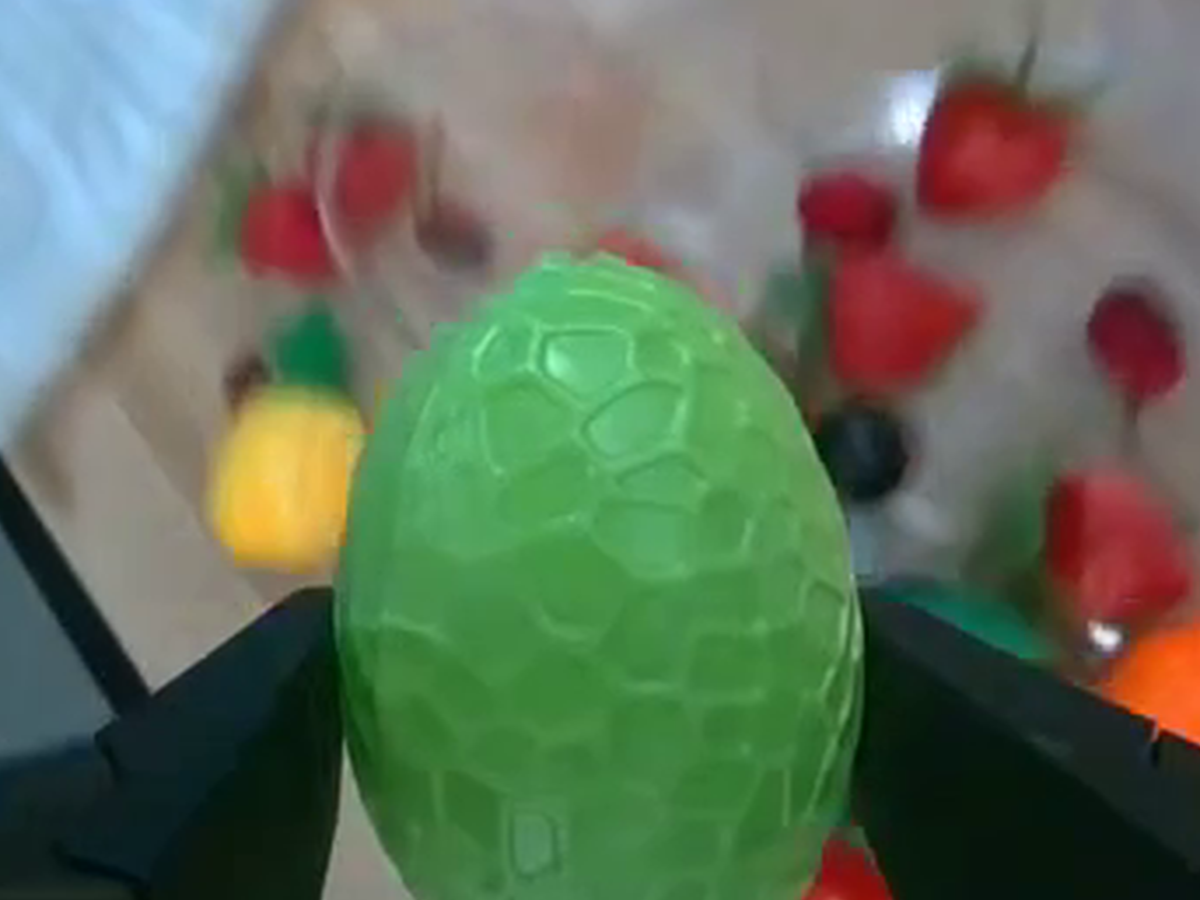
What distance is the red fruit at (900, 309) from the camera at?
10.1 in
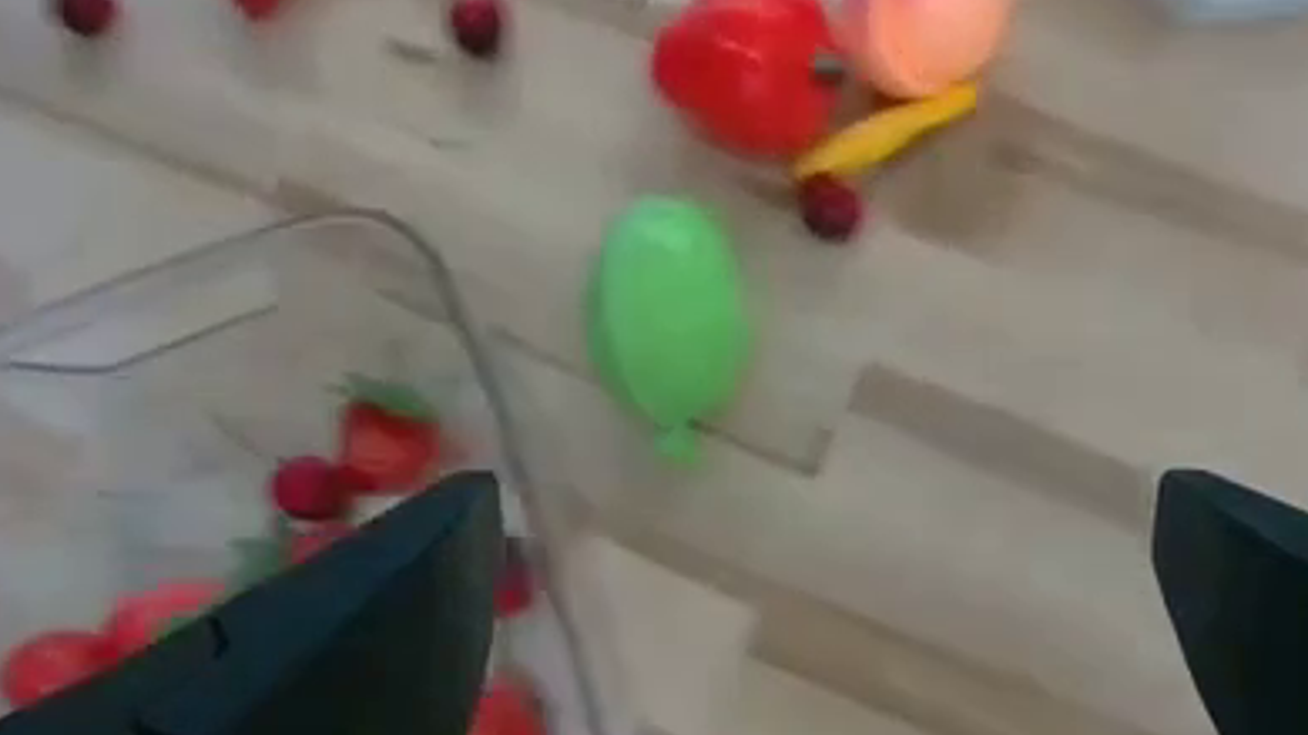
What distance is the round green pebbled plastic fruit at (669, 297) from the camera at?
12.7 in
